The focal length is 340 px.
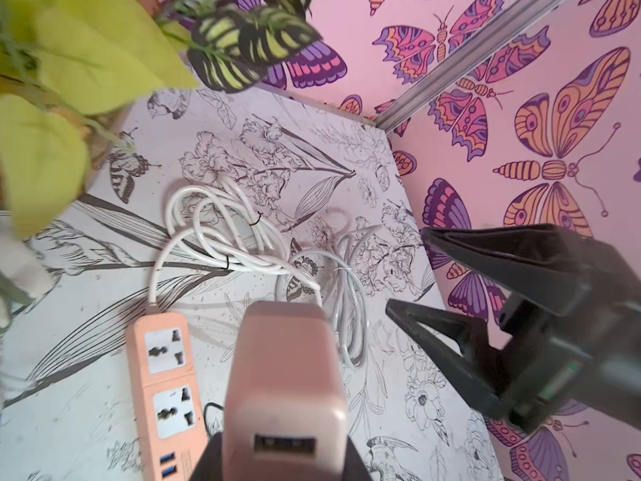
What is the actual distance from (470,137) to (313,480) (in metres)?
0.74

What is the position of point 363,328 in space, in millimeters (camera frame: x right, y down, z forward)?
(59, 121, 510)

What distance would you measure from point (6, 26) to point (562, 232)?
0.29 meters

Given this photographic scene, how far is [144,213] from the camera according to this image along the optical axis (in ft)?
1.15

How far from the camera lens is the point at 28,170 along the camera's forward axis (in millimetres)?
101

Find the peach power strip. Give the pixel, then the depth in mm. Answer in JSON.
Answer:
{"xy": [168, 381], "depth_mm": 281}

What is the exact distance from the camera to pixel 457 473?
553 mm

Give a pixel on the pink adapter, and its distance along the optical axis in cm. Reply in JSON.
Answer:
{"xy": [286, 409], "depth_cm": 7.3}

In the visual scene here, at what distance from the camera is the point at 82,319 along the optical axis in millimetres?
278

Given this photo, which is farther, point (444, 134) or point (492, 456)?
point (444, 134)

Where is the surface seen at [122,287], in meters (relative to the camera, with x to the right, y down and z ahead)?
(-0.190, 0.042, 0.310)

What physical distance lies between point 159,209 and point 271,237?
13.8cm

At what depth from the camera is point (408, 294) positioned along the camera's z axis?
2.093ft

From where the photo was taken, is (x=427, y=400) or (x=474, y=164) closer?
(x=427, y=400)

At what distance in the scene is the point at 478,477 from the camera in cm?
58.6

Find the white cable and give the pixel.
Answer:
[231,233]

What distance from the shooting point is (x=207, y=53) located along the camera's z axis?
0.24 m

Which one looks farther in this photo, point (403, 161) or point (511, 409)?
point (403, 161)

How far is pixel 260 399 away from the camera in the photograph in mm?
73

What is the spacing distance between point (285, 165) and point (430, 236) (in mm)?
358
